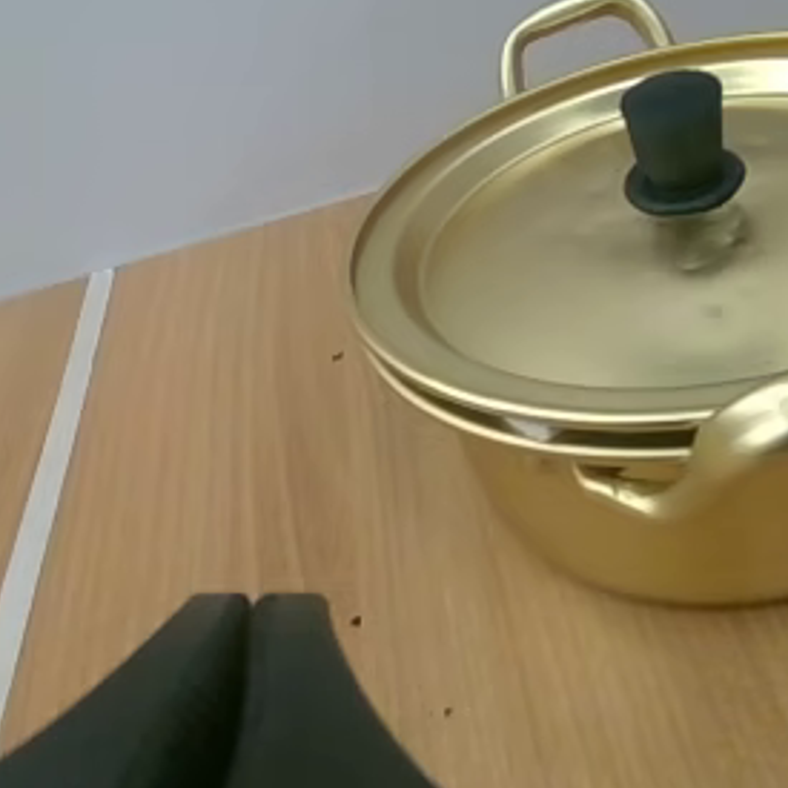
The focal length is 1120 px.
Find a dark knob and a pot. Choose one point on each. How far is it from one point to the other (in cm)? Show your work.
Dark knob: pixel (683, 176), depth: about 25.3 cm
Pot: pixel (714, 293), depth: about 23.3 cm
Offset in the image plane: about 2.8 cm
Depth offset = 25.3 - 23.3 = 2.0 cm
Distance = sqrt(offset in the image plane^2 + depth offset^2) = sqrt(2.8^2 + 2.0^2) = 3.4 cm
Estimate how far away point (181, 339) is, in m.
0.43
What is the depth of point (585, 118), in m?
0.32
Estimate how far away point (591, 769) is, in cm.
23.5
